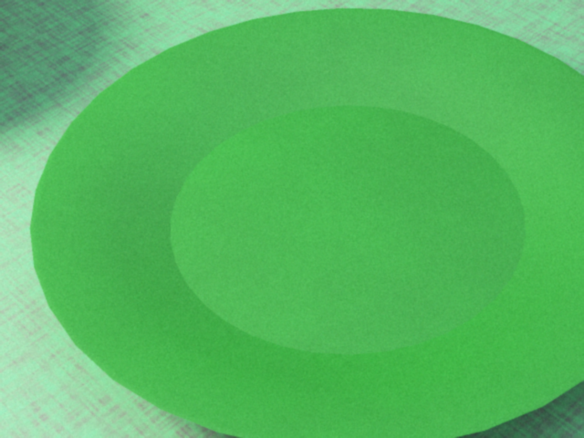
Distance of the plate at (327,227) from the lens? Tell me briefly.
Looks like 474 mm.
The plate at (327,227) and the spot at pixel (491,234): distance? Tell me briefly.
Estimated: 70 mm.
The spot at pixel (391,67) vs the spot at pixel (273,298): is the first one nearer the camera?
Nope.
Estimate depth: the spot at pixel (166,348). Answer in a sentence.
Its depth is about 418 mm.
